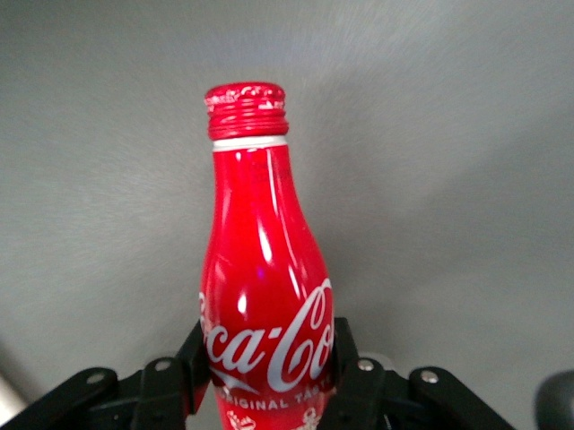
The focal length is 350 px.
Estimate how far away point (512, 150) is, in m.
0.179
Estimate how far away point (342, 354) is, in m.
0.117
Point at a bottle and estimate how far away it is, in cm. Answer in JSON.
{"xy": [265, 296], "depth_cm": 10.4}
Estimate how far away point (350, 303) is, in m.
0.198
